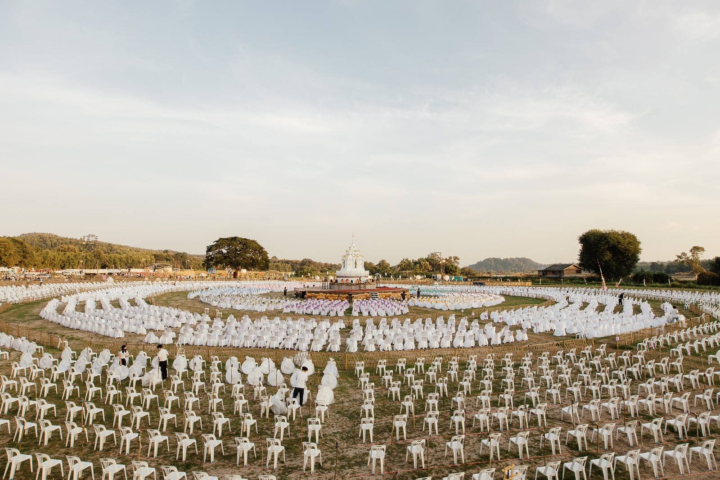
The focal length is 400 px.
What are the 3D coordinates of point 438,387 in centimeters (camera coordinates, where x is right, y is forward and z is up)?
(273, 1384, -512)

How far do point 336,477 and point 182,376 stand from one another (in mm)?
9692

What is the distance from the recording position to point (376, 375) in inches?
601

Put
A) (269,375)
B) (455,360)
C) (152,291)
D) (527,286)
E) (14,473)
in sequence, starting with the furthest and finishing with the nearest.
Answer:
1. (527,286)
2. (152,291)
3. (455,360)
4. (269,375)
5. (14,473)

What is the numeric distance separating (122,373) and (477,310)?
28.0m

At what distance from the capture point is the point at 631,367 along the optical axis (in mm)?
14555

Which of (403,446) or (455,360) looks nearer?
(403,446)

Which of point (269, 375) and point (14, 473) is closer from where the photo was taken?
point (14, 473)

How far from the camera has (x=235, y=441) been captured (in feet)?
30.9

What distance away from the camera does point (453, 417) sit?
31.9 feet

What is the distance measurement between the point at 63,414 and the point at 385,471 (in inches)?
366

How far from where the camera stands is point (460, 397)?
34.9 feet

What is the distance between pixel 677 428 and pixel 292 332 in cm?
1556

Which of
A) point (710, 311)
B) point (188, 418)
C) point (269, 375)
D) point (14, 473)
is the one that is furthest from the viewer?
point (710, 311)

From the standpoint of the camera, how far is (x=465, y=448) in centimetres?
924

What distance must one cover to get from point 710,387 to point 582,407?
590 cm

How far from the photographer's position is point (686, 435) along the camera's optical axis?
961 cm

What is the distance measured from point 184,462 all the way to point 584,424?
30.3 ft

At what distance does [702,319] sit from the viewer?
23.8 meters

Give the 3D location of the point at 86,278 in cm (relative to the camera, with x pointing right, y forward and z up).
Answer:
(-4435, 6462, -624)

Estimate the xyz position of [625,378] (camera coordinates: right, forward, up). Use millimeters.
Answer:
(9521, 14273, -4942)

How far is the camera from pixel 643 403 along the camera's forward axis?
11.7 meters

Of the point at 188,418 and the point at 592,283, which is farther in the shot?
the point at 592,283
